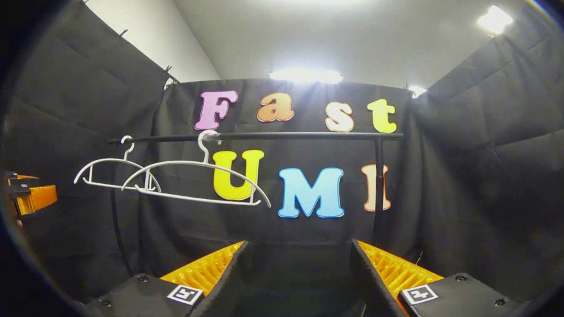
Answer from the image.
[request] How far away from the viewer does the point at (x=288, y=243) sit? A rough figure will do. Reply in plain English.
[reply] 956 millimetres, roughly.
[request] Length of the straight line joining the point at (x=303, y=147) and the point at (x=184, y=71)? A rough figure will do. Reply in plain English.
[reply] They're about 2403 millimetres apart.
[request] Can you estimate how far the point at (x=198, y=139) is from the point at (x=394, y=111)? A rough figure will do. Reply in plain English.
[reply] Estimated: 1173 millimetres.
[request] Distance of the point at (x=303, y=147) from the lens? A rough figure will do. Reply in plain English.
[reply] That's 1108 millimetres.
